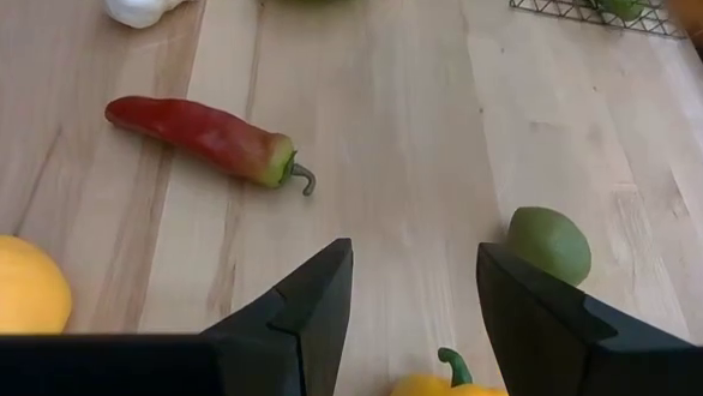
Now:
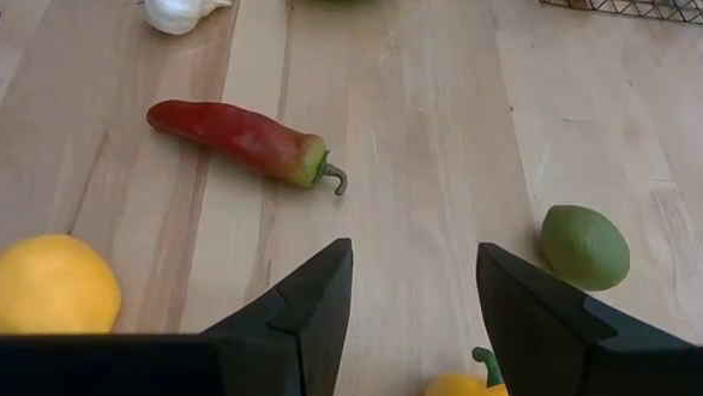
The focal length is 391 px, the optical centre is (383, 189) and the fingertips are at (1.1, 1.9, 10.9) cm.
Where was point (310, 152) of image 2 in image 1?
[277, 152]
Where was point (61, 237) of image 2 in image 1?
[7, 238]
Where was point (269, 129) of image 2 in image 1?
[235, 127]
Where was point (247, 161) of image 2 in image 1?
[212, 160]
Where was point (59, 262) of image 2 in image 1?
[3, 265]
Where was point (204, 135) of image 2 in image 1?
[167, 132]
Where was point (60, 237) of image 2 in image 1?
[5, 238]
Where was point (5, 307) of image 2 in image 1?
out of view
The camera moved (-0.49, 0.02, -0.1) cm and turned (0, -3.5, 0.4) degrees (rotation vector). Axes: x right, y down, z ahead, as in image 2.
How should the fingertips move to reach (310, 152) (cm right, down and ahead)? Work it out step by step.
Same point in image 1: (277, 152)
Lens distortion: small
Corrected for the turn = (277, 152) rotated by (0, 3.5, -0.4) degrees = (302, 153)
Parallax in x = 302 − 310 = -8 px, too small to triangulate
Depth ≈ 24.8 cm
Right of the camera = (x − centre x) × depth ÷ focal length = (310 − 383) × 24.8 ÷ 391 = -4.6 cm
Down from the camera = (y − centre y) × depth ÷ focal length = (152 − 189) × 24.8 ÷ 391 = -2.3 cm
From the fingertips = (right, down, depth) − fingertips = (-4.6, -2.3, 24.8) − (1.1, 1.9, 10.9) = (-5.7, -4.2, 13.9) cm
Between the fingers? no
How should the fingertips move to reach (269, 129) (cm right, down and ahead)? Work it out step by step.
Same point in image 1: (235, 127)
Lens distortion: small
Corrected for the turn = (235, 127) rotated by (0, 3.5, -0.4) degrees = (261, 129)
Parallax in x = 261 − 269 = -8 px, too small to triangulate
Depth ≈ 24.7 cm
Right of the camera = (x − centre x) × depth ÷ focal length = (269 − 383) × 24.7 ÷ 391 = -7.2 cm
Down from the camera = (y − centre y) × depth ÷ focal length = (129 − 189) × 24.7 ÷ 391 = -3.8 cm
From the fingertips = (right, down, depth) − fingertips = (-7.2, -3.8, 24.7) − (1.1, 1.9, 10.9) = (-8.3, -5.7, 13.8) cm
Between the fingers? no
